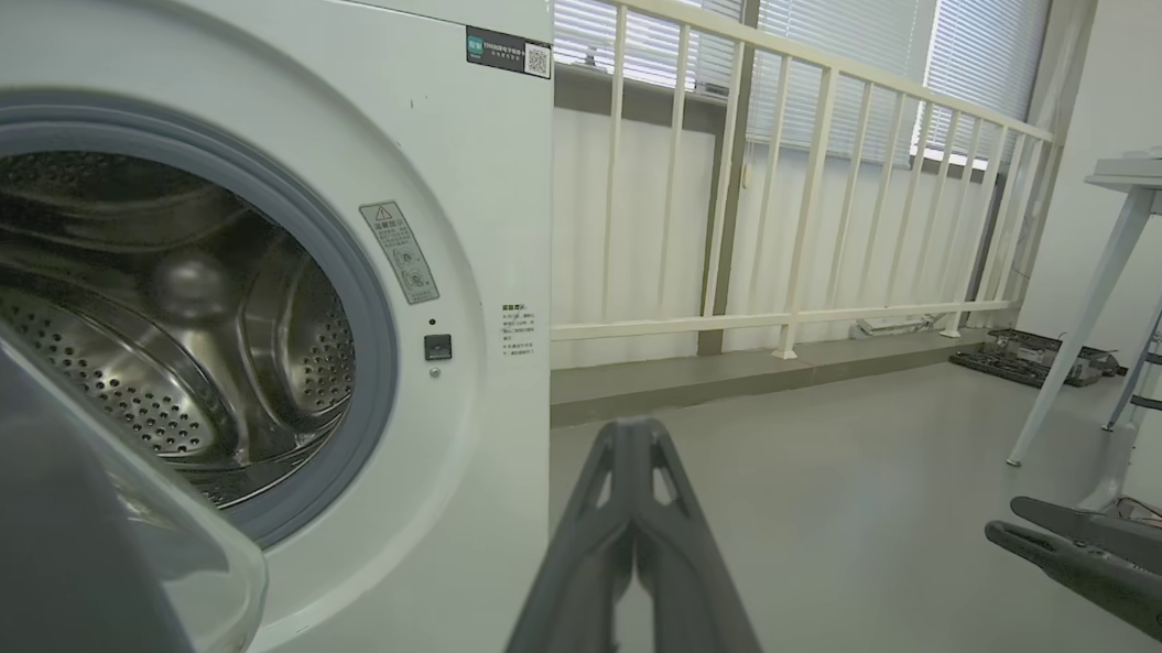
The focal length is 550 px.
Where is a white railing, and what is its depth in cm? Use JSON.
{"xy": [954, 225], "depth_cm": 223.9}
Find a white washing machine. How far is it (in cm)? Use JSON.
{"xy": [249, 126], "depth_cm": 34.3}
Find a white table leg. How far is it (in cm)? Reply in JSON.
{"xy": [1136, 210], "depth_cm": 118.6}
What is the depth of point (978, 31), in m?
2.006
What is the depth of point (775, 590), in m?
0.864
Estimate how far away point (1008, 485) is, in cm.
125.2
